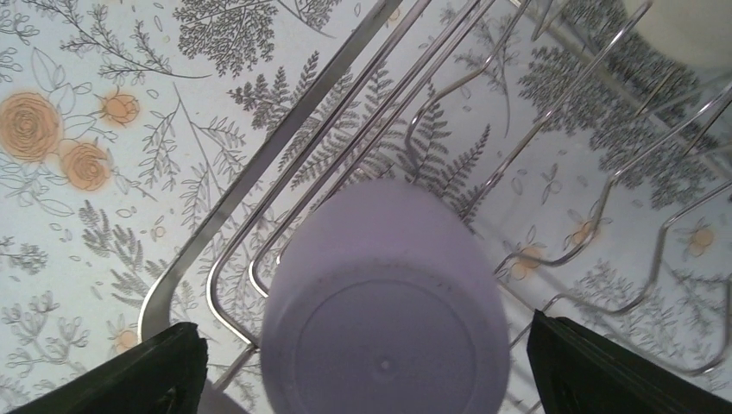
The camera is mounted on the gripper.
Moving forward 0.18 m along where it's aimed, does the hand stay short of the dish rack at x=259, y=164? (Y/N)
N
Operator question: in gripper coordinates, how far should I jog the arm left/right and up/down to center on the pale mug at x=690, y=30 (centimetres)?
Shift 12.8 cm right and 7.3 cm up.
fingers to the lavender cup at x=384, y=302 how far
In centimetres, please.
1.9 cm from the fingertips.
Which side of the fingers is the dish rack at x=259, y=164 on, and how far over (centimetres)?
From here, 6.6 cm left.
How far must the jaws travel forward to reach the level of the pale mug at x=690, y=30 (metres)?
Close to 0.100 m.
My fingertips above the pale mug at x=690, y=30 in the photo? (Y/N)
N.
